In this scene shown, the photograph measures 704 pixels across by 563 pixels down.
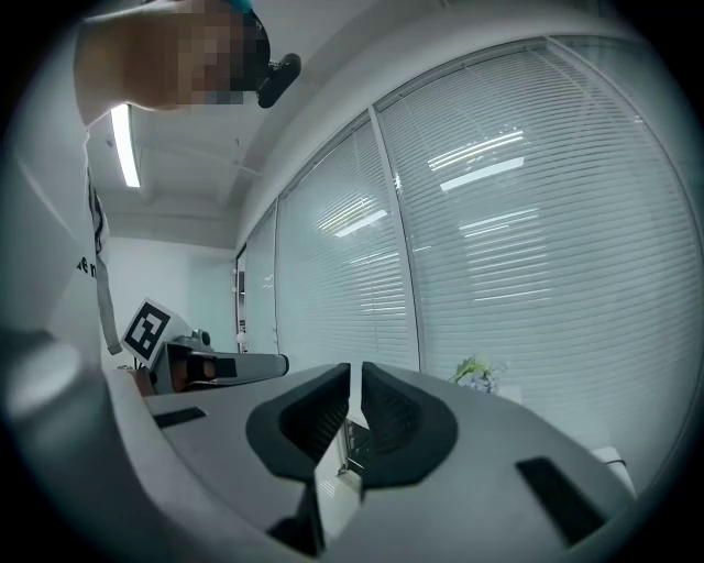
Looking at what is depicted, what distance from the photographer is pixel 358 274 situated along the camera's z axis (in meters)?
0.691

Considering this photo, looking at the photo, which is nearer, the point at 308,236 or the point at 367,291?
the point at 367,291

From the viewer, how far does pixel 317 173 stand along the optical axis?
1.008m

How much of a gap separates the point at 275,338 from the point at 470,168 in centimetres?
154.3

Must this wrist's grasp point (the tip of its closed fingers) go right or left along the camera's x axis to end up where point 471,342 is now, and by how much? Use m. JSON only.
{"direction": "right", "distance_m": 0.335}

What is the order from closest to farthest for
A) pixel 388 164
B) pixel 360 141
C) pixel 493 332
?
pixel 493 332 < pixel 388 164 < pixel 360 141

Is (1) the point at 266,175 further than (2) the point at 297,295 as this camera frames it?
Yes

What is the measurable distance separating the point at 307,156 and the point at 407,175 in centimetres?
95.6

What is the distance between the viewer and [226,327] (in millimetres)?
2501

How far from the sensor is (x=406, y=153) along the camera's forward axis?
55.2 centimetres

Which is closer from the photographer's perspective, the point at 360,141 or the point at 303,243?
the point at 360,141

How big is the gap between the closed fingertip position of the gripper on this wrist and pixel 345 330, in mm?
635

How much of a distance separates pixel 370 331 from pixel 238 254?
308.5 cm

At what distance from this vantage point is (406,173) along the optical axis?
55.1cm

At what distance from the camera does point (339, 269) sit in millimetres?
770

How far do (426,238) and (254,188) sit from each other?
2.791 m

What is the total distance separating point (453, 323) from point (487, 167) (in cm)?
48.5

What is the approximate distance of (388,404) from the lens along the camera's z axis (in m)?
0.071

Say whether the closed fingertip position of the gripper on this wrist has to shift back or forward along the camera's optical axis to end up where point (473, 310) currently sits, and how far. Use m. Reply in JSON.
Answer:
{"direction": "forward", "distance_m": 0.287}

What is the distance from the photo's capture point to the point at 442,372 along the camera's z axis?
430 millimetres

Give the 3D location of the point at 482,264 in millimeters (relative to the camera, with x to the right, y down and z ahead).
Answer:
(351, -45, 384)

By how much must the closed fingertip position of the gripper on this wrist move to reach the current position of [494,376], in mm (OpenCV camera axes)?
(297, 143, 144)

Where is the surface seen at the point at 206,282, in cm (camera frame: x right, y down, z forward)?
(-261.6, 1.9, 238.9)

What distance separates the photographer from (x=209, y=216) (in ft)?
8.345

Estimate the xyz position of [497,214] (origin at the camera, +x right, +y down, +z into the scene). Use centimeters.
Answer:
(39.8, -18.2, 35.3)

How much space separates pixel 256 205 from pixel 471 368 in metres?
2.593

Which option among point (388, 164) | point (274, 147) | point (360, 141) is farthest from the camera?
point (274, 147)
